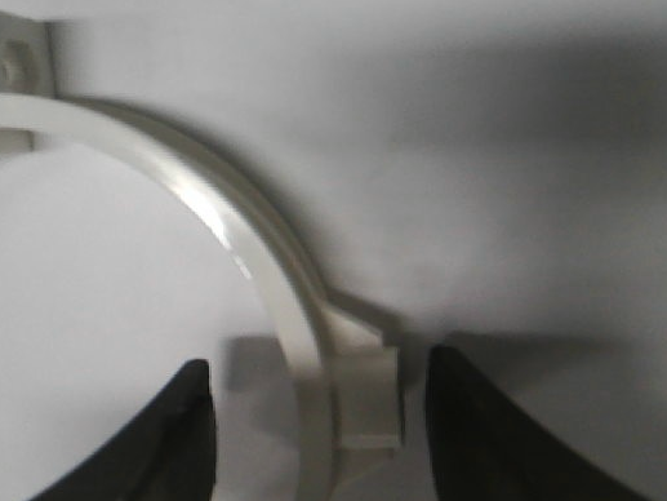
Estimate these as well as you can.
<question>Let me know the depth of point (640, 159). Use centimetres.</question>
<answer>The depth is 11.4 centimeters.</answer>
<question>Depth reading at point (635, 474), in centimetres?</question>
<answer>Approximately 12.3 centimeters.</answer>
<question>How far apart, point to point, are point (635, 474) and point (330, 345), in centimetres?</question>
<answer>Straight line: 6.3 centimeters.</answer>
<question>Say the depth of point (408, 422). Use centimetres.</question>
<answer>About 12.7 centimeters from the camera.</answer>
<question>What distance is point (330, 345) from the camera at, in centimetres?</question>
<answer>That's 11.4 centimeters.</answer>
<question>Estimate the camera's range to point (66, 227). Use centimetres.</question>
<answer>Maybe 13.1 centimeters.</answer>
